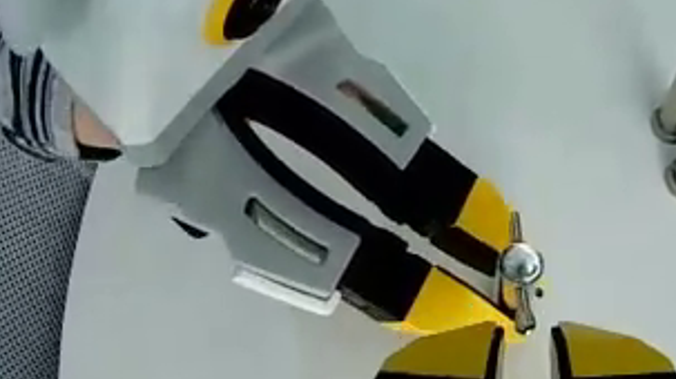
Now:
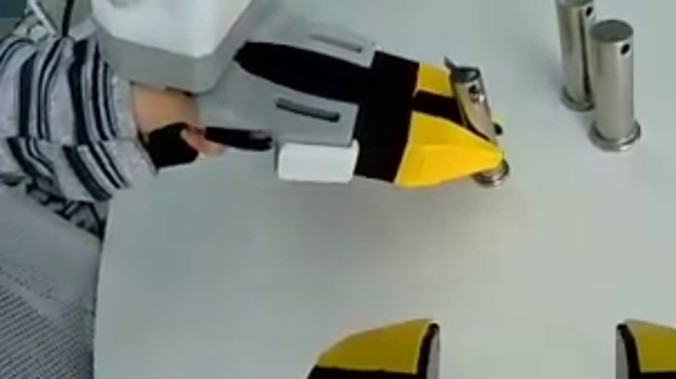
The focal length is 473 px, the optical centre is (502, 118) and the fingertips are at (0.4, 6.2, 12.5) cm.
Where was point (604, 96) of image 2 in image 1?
out of view
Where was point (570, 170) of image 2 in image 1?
[635, 203]
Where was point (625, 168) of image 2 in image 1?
out of view
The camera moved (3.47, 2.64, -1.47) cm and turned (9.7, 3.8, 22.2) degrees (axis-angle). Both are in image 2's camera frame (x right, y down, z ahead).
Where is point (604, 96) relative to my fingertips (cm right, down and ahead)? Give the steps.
Same point in image 1: out of view, so can't triangulate
Depth by eye ≈ 21.7 cm
Right of the camera = (x - centre x) × depth / focal length = (604 - 502) × 21.7 / 473 = 4.7 cm
Down from the camera = (y - centre y) × depth / focal length = (96 - 118) × 21.7 / 473 = -1.0 cm
Offset = (right, down, depth) - fingertips = (4.7, -1.0, 21.7) - (0.4, 6.2, 12.5) = (4.3, -7.2, 9.2) cm
Between the fingers? no
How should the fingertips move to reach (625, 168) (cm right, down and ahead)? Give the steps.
Same point in image 1: out of view, so can't triangulate
Depth by eye ≈ 22.5 cm
Right of the camera ≈ 6.0 cm
Down from the camera ≈ 2.4 cm
Offset = (right, down, depth) - fingertips = (6.0, 2.4, 22.5) - (0.4, 6.2, 12.5) = (5.6, -3.8, 10.0) cm
Between the fingers? no
